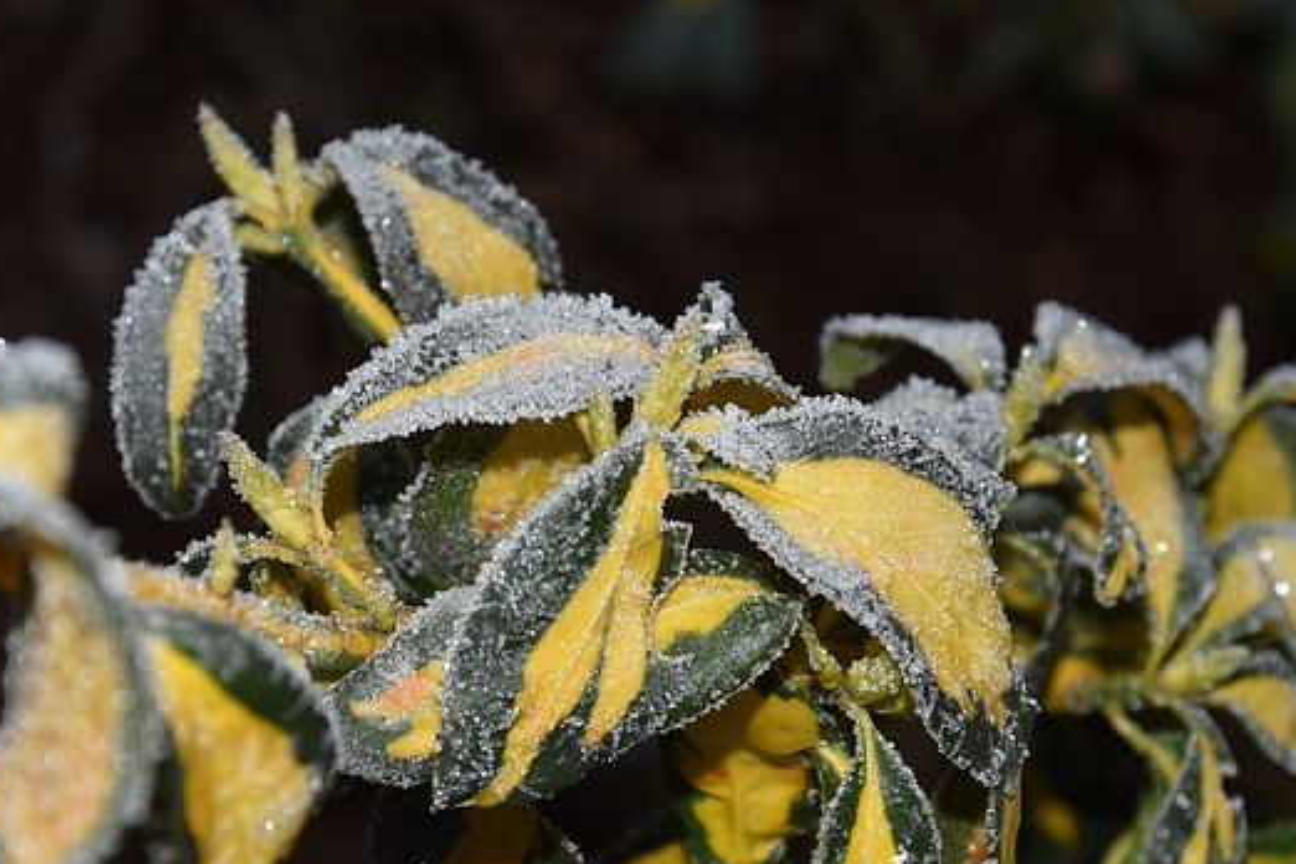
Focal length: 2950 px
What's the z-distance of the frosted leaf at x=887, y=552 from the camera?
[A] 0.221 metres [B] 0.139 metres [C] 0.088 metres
[A] 0.221 metres
